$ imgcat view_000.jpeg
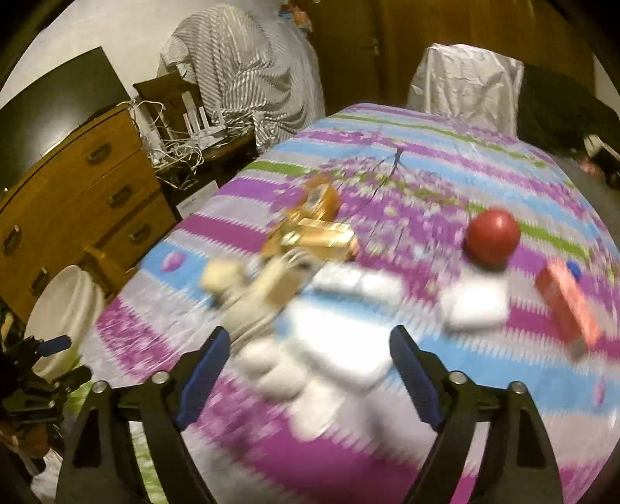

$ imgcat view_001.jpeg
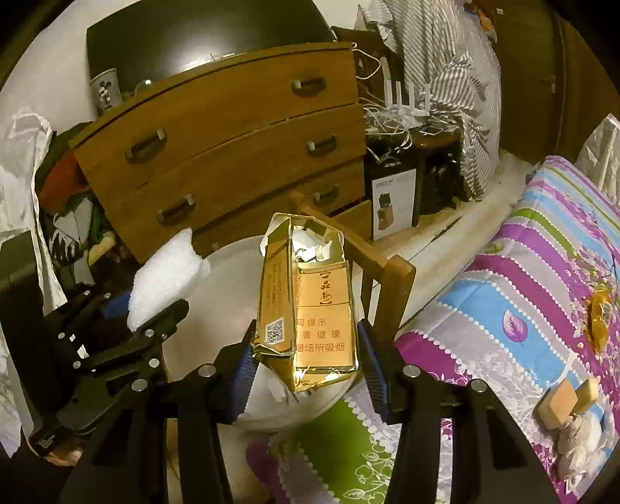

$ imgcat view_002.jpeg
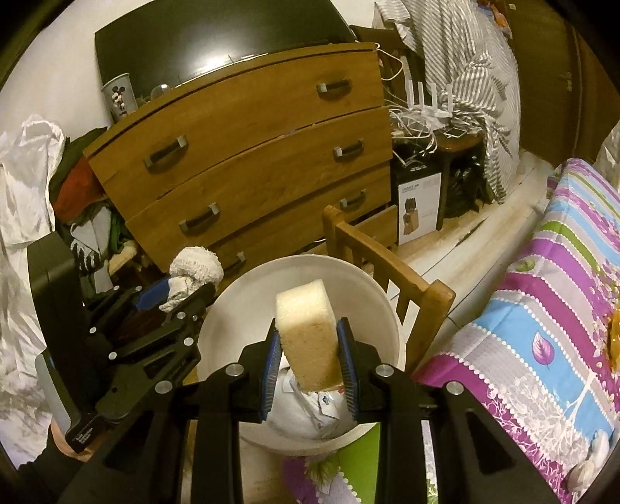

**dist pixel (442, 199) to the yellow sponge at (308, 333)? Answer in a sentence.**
In the real scene, pixel (442, 199) and the yellow sponge at (308, 333) are separated by 102.4 cm, point to point.

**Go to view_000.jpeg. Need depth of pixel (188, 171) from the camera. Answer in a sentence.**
Relative to the camera, pixel (188, 171) sits at a depth of 92.0 cm.

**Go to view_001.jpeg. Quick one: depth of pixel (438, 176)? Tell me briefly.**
The distance from the camera to pixel (438, 176) is 92.3 cm.

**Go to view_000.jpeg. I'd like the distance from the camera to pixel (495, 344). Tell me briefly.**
The z-distance from the camera to pixel (495, 344) is 16.9 cm.

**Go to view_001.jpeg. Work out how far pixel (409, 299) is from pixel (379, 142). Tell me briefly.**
The distance of pixel (409, 299) from pixel (379, 142) is about 61.2 cm.

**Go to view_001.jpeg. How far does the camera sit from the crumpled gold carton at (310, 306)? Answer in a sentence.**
The z-distance from the camera to the crumpled gold carton at (310, 306) is 12.3 cm.

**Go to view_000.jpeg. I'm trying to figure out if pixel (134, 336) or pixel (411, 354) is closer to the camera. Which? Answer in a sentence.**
Between pixel (134, 336) and pixel (411, 354), the one closer to the camera is pixel (411, 354).

